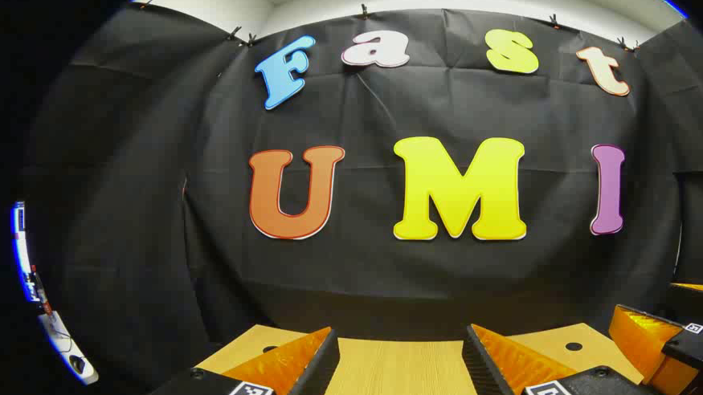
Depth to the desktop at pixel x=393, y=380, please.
~38.6 centimetres.
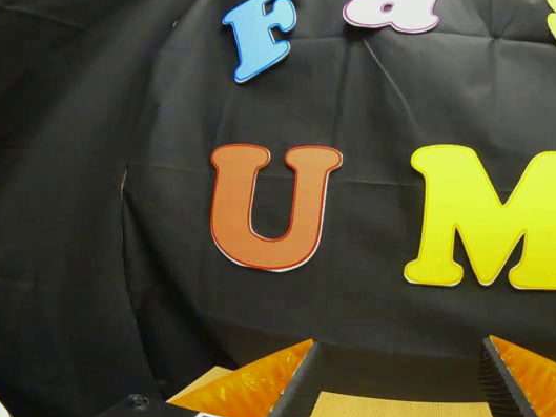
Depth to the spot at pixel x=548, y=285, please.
~42.7 centimetres.
